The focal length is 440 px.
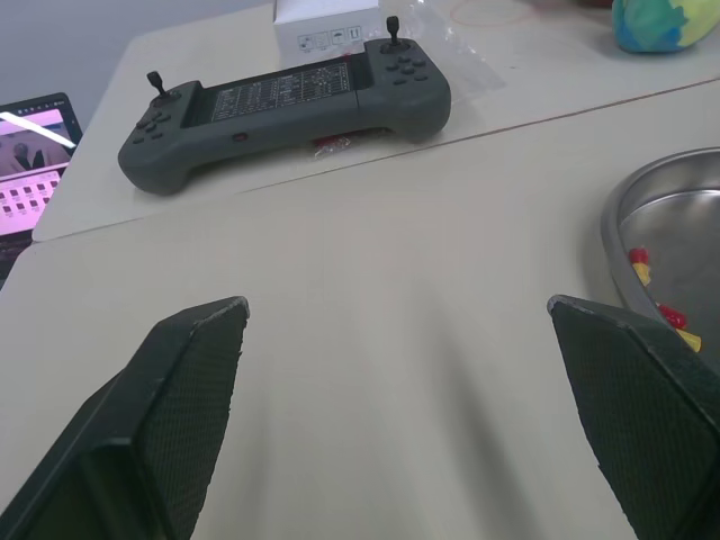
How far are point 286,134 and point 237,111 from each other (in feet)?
0.127

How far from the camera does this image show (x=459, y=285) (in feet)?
0.651

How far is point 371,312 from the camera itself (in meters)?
0.196

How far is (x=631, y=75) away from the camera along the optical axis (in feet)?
0.988

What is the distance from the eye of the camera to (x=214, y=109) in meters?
0.300

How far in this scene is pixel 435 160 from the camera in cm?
27.2

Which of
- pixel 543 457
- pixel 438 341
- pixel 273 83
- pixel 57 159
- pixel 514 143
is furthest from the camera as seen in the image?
pixel 57 159

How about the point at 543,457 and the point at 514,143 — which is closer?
the point at 543,457

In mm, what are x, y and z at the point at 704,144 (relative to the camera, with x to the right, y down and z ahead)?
(186, -70, 238)

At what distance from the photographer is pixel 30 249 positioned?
277 millimetres

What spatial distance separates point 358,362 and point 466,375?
43mm

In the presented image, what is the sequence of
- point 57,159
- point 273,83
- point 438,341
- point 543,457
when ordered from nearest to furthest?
point 543,457, point 438,341, point 273,83, point 57,159

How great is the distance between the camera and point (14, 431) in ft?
0.600

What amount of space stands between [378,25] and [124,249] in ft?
0.788

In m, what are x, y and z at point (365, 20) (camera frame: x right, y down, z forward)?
(0.002, -0.189, 0.329)

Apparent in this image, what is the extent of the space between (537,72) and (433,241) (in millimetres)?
197

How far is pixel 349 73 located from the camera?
0.294 meters

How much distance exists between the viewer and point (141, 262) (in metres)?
0.249

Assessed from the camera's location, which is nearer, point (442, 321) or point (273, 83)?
point (442, 321)

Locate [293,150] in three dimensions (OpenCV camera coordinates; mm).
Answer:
(-48, -85, 307)

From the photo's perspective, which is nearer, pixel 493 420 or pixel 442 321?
pixel 493 420

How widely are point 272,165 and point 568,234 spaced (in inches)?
7.44

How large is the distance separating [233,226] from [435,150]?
0.438 feet
